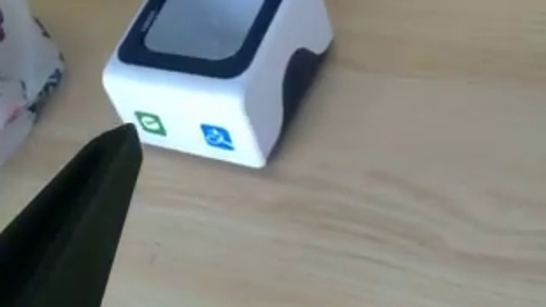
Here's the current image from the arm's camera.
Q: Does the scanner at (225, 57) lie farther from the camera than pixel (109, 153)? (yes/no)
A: Yes
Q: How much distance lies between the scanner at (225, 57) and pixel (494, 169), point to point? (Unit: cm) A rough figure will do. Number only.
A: 15
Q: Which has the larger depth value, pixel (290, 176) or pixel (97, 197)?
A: pixel (290, 176)
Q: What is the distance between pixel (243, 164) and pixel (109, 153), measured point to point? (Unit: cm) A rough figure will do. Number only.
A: 20
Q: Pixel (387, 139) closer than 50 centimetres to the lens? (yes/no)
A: Yes
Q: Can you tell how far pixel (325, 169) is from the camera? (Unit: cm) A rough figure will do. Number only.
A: 31
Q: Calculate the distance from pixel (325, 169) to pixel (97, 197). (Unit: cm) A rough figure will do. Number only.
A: 22
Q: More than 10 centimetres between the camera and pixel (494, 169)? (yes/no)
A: Yes
